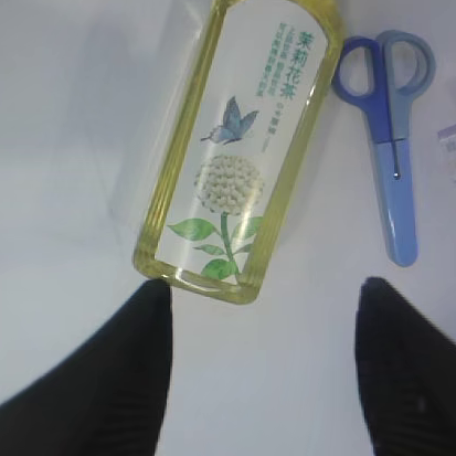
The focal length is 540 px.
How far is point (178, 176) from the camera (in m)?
0.225
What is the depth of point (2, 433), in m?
0.066
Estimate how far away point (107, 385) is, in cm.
7.7
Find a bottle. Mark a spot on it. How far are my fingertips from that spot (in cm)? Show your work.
Where the fingertips would meet: pixel (264, 316), depth ≈ 12.0 cm
Bottle: pixel (245, 137), depth ≈ 22.2 cm
Ahead = object depth − fingertip depth = 22.2 − 12.0 = 10.2 cm
Right of the fingertips ≈ -0.6 cm
Down from the fingertips ≈ -4.6 cm
Straight-line distance = √(ahead² + right² + down²) = √(10.2² + (-0.6)² + (-4.6)²) = 11.2 cm
